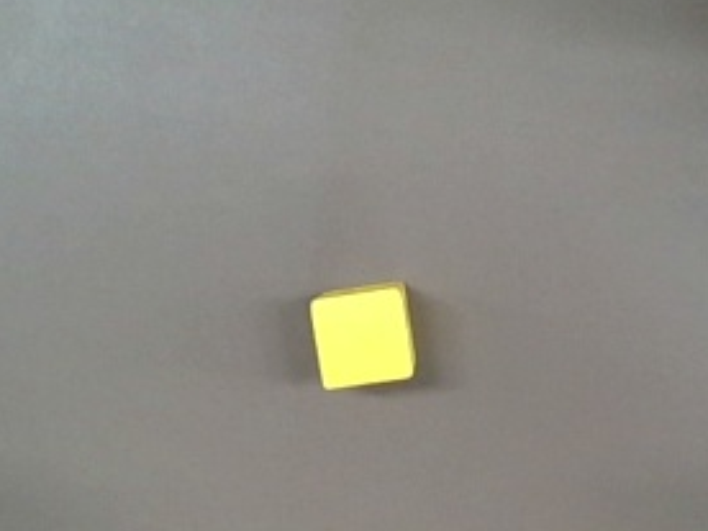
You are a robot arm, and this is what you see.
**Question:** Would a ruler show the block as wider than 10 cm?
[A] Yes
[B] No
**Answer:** B

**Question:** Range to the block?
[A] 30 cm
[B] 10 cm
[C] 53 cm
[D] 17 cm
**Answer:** C

